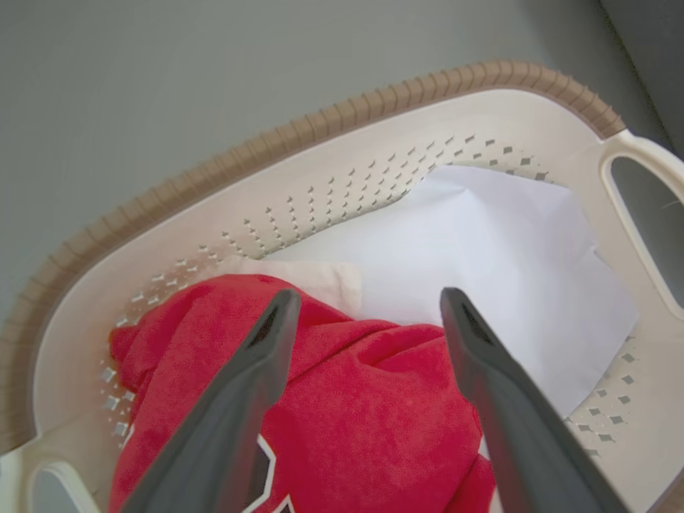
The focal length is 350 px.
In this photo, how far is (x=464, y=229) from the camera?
0.245 m

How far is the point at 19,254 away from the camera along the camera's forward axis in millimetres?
264

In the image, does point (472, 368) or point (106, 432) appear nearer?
point (472, 368)

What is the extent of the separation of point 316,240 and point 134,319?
0.116 m

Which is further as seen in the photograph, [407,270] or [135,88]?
[135,88]

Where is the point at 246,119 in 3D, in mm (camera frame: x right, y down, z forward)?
(-80, -115, 300)

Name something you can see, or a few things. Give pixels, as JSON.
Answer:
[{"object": "red garment", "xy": [363, 421]}]

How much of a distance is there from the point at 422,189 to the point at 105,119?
25.9 cm

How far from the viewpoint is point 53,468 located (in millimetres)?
125

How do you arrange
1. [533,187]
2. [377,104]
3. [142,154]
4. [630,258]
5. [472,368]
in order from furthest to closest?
[142,154], [533,187], [630,258], [377,104], [472,368]

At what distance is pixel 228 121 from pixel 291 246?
0.136 metres

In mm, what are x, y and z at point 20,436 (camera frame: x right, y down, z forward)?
(-114, 64, 120)

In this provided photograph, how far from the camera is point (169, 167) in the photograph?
0.286m

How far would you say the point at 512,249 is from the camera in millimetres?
235

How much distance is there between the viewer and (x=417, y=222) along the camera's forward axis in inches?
9.84

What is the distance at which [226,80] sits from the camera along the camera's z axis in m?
0.304

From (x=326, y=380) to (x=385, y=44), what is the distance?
0.314 meters

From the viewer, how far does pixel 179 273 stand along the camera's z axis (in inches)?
6.95
